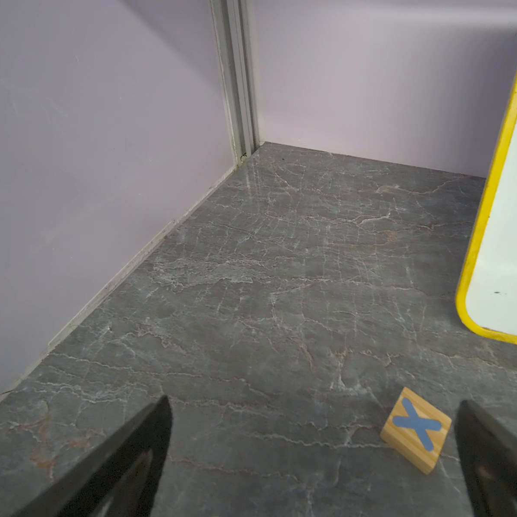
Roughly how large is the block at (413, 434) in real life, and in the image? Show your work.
Actual size ≈ 3.2 cm
Edge pixels: (400, 454), (433, 407)
Size in the image = √((433 − 400)² + (454 − 407)²) = 57 px
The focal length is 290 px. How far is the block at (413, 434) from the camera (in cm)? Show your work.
Distance = focal length × actual size / size in the image = 290 × 3.2 / 57 = 16.3 cm
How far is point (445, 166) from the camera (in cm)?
40.5
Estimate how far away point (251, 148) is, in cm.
46.8
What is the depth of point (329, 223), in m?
0.322
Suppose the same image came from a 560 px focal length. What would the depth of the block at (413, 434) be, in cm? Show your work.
Distance = focal length × actual size / size in the image = 560 × 3.2 / 57 = 31.4 cm
